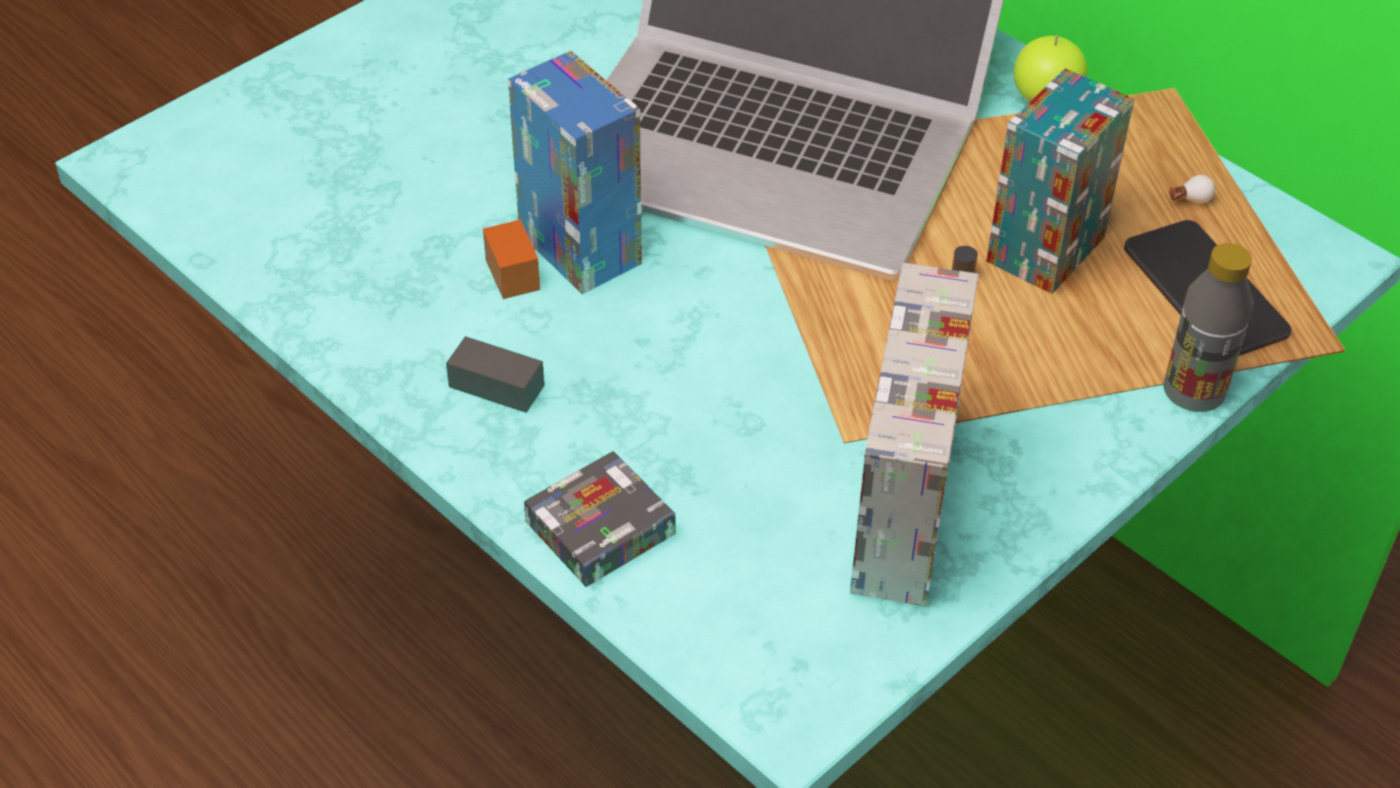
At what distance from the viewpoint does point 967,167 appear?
5.924 feet

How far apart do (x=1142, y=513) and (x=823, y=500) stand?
1.131 metres

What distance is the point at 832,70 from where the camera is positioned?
1.863 meters

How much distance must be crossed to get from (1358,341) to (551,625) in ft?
3.373

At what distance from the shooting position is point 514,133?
165.5 centimetres

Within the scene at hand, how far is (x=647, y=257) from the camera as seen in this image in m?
1.725

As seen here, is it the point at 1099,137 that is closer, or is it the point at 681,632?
the point at 681,632

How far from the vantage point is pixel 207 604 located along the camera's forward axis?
8.356 ft

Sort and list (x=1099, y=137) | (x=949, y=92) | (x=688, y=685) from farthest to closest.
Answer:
(x=949, y=92), (x=1099, y=137), (x=688, y=685)

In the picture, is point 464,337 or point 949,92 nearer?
point 464,337

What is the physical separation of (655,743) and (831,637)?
39.37 inches

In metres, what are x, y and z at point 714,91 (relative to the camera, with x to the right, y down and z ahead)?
(0.013, -0.278, 1.854)

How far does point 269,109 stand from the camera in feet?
6.081

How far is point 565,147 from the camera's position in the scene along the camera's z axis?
5.210 feet

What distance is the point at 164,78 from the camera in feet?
10.705

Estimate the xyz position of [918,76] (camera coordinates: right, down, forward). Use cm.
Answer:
(19.9, -29.0, 183.8)

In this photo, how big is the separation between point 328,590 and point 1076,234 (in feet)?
4.095
